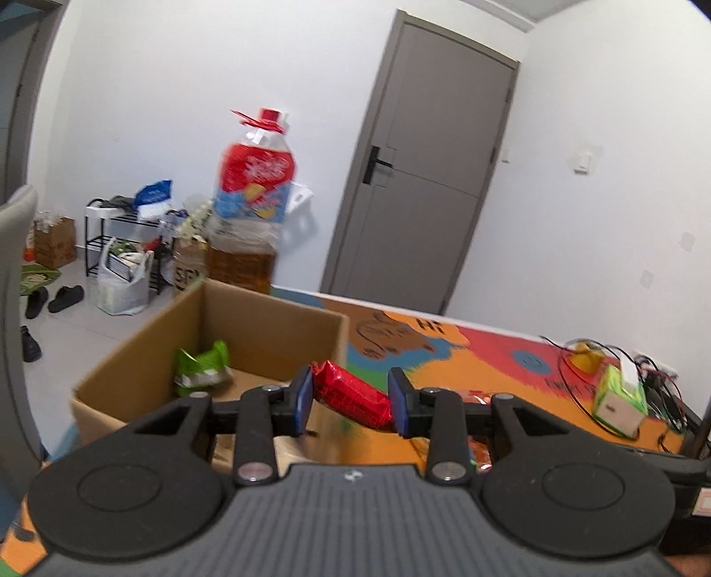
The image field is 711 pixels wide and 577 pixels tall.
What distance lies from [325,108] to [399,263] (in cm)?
105.1

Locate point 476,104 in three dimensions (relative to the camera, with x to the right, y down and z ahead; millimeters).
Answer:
(770, -1191, 1694)

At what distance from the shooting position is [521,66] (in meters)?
1.555

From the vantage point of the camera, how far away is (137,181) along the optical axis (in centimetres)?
168.4

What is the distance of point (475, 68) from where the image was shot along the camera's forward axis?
159.4 centimetres

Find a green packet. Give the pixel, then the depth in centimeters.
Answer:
(200, 366), 27.1 centimeters

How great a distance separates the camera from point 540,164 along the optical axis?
1.385 metres

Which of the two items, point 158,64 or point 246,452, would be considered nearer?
point 246,452

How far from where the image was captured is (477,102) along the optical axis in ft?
5.545

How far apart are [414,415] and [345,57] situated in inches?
79.54

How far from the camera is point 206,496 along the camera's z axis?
0.049 meters

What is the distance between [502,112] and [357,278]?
146.2 cm

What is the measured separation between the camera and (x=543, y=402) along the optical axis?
1.439ft

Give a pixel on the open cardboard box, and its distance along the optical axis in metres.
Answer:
(133,373), 0.197 metres

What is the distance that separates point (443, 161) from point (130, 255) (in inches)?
73.44

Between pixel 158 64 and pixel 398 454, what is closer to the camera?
pixel 398 454

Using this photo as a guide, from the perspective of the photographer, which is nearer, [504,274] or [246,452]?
[246,452]

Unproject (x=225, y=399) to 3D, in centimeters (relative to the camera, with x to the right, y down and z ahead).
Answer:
(-12.2, 9.9, 29.1)

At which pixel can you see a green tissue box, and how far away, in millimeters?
[620,399], 383 millimeters

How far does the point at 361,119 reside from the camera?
170.6 cm

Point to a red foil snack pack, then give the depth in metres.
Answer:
[351, 395], 0.142 metres
